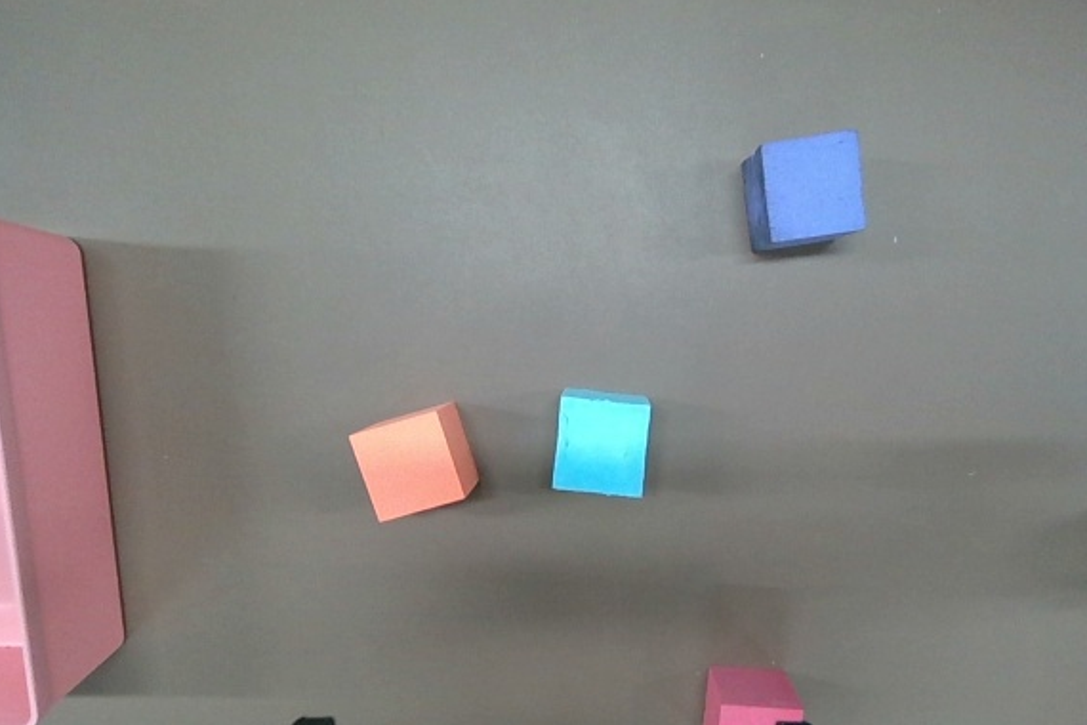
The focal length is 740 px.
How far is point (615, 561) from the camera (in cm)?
55.1
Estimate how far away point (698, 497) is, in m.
0.54
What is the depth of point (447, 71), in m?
0.48
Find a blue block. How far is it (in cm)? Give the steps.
Location: (605, 426)
Opposite edges: (597, 492), (606, 393)
Size in pixels = sqrt((606 - 597)**2 + (492 - 393)**2) = 99 px
Actual size ~ 6.4 cm
Distance = focal length * actual size / size in pixels = 740 * 6.4 / 99 = 47.8 cm
